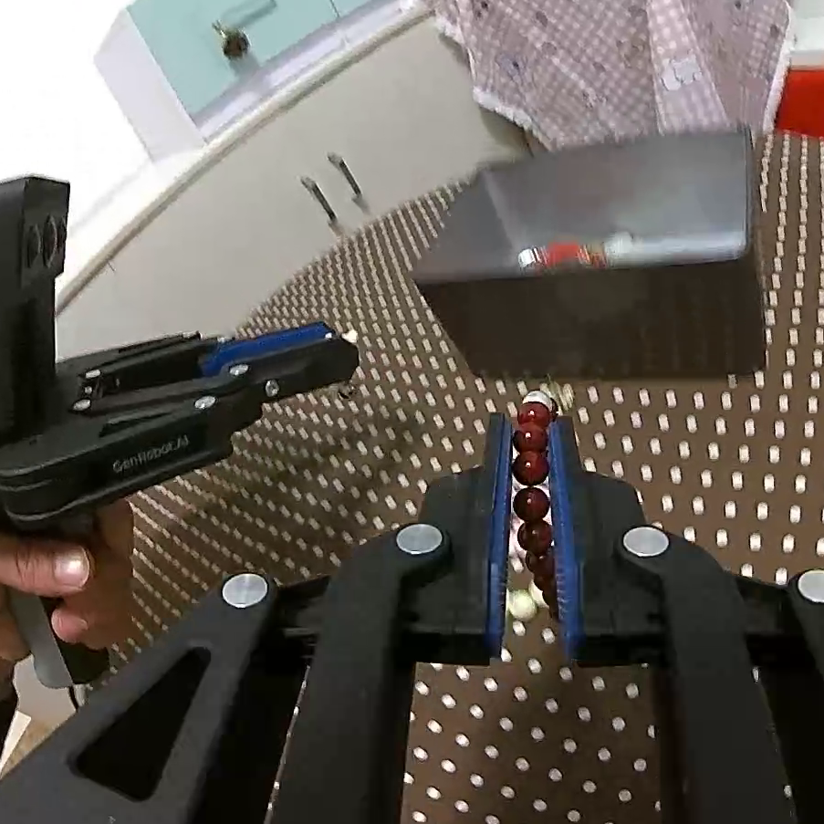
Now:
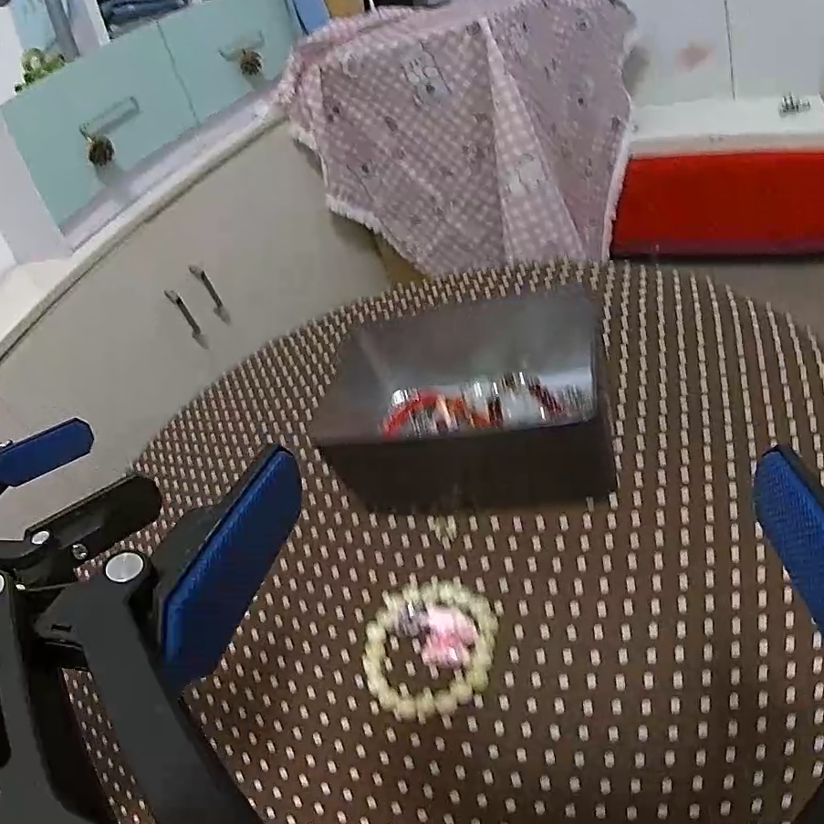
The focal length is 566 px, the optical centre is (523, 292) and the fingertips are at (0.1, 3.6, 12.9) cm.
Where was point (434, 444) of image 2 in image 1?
[558, 282]
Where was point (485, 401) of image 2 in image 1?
[623, 254]
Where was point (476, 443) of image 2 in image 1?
[605, 283]
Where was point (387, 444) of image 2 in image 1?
[505, 279]
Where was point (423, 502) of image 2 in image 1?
[538, 367]
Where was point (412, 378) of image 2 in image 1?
[544, 235]
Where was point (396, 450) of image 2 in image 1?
[514, 285]
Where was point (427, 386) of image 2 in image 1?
[559, 242]
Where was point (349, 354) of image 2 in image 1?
[473, 199]
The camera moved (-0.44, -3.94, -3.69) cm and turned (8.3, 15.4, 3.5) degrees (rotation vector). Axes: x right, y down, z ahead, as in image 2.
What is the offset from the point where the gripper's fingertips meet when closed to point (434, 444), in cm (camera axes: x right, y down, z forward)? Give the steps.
Match in image 1: (558, 282)
Lens distortion: too large to triangulate
Depth ≈ 24.1 cm
Right of the camera ≈ -3.9 cm
Down from the camera ≈ 6.7 cm
From the fingertips = (right, down, depth) − fingertips = (-3.9, 6.7, 24.1) − (0.1, 3.6, 12.9) = (-4.0, 3.1, 11.2) cm
Between the fingers? no
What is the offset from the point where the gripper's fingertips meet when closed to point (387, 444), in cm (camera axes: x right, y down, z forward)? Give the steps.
Match in image 1: (505, 279)
Lens distortion: too large to triangulate
Depth ≈ 24.4 cm
Right of the camera ≈ -6.2 cm
Down from the camera ≈ 6.9 cm
From the fingertips = (right, down, depth) − fingertips = (-6.2, 6.9, 24.4) − (0.1, 3.6, 12.9) = (-6.3, 3.3, 11.5) cm
Between the fingers? no
